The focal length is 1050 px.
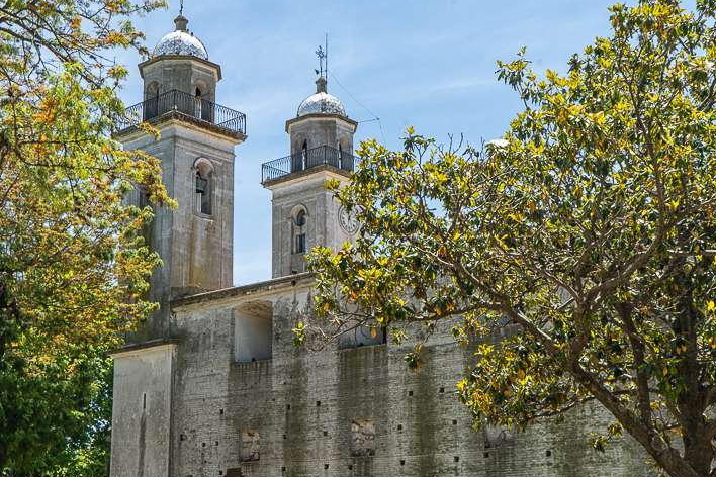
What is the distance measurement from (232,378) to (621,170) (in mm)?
15748

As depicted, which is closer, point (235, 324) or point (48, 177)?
point (48, 177)

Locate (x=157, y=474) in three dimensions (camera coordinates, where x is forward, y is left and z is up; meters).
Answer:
(27.92, 5.39, -6.33)

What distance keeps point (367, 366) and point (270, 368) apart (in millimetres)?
3046

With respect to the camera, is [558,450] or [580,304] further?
[558,450]

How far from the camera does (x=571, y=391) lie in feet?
54.9

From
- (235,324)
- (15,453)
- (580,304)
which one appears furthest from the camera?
(235,324)

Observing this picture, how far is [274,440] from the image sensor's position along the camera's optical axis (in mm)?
26239

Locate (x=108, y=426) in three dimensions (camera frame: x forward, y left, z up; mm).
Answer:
(37226, 8911, -6739)

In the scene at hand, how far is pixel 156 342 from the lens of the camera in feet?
95.1

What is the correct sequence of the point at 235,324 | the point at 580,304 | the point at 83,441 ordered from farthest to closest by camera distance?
the point at 83,441, the point at 235,324, the point at 580,304

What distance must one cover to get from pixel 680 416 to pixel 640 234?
3014mm

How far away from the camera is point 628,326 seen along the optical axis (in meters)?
14.7

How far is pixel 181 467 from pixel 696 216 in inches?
699

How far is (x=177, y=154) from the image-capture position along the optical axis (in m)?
30.9

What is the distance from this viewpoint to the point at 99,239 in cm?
2356

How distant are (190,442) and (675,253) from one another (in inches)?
688

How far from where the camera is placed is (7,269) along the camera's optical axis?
22.3 m

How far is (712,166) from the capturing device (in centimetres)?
1352

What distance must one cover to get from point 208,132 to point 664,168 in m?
20.5

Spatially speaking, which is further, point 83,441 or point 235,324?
point 83,441

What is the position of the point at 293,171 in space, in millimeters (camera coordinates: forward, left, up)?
(40834, 2491, 2602)

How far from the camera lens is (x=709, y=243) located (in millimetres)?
13957
